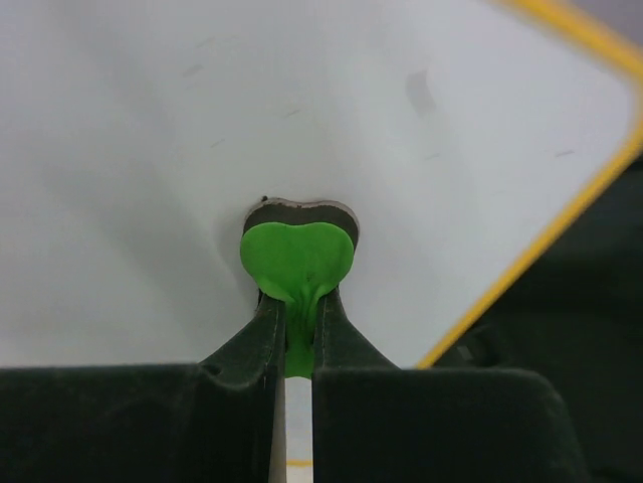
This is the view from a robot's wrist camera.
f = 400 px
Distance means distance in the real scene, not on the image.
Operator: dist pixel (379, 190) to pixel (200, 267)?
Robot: about 6.0 centimetres
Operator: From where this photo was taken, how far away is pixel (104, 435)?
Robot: about 2.9 centimetres
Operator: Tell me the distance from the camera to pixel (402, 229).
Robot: about 12.0 centimetres
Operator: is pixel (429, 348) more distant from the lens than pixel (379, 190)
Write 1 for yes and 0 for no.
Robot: 1
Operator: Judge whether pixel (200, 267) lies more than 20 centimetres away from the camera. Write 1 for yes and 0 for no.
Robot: 0
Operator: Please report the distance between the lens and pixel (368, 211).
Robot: about 11.8 centimetres
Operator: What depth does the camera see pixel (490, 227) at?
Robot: about 11.9 centimetres
